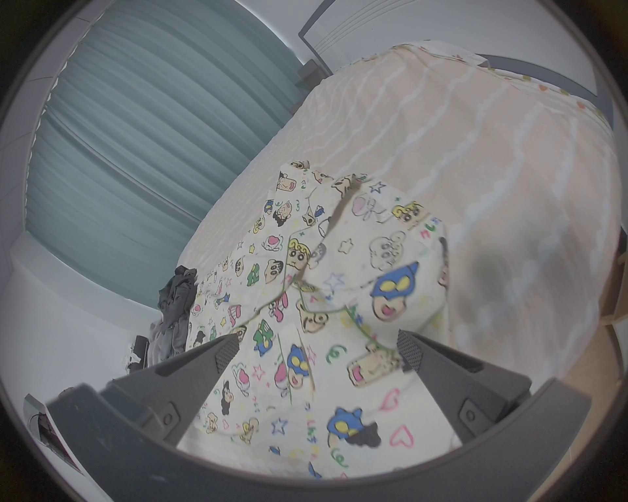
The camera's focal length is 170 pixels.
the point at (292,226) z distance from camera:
29.9 centimetres
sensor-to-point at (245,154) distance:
131.0 centimetres
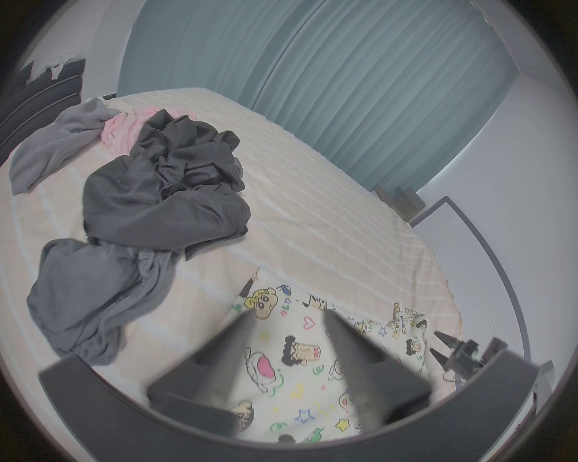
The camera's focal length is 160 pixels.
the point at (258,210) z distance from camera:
32.5 centimetres
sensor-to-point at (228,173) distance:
25.8 centimetres
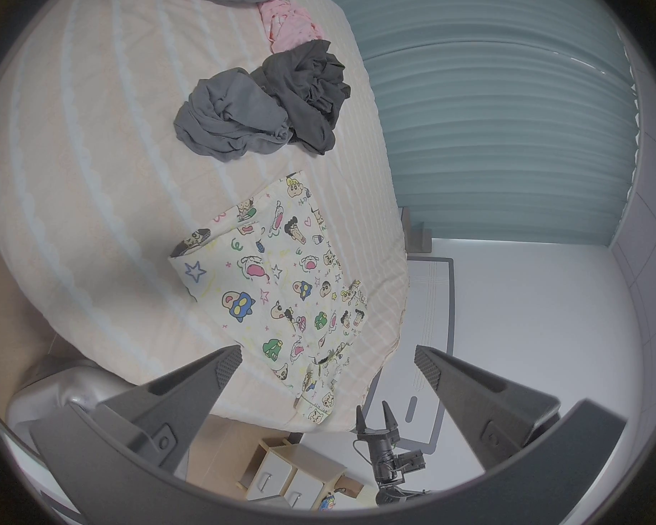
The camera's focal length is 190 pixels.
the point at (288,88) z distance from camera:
22.0 centimetres
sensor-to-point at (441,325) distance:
114.3 centimetres
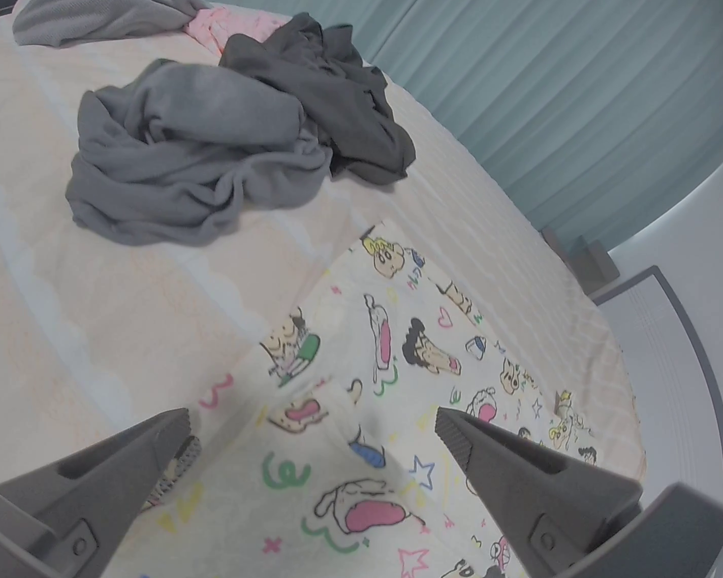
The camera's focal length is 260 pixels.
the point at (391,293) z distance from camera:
21.4 centimetres
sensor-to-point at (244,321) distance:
13.3 centimetres
